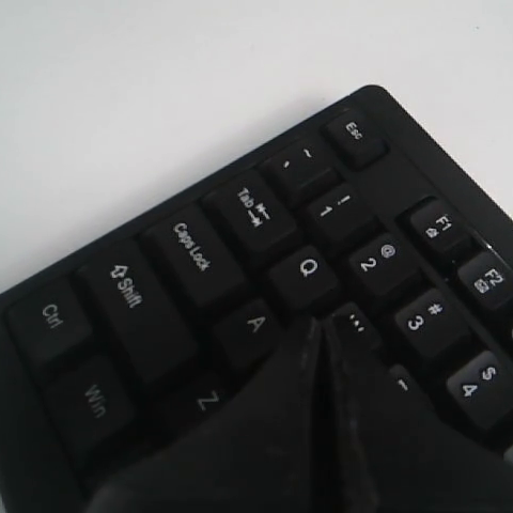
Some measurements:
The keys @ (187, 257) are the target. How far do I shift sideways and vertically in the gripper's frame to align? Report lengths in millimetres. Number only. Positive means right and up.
(-34, 20)
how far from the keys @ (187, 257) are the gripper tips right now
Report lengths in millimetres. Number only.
48
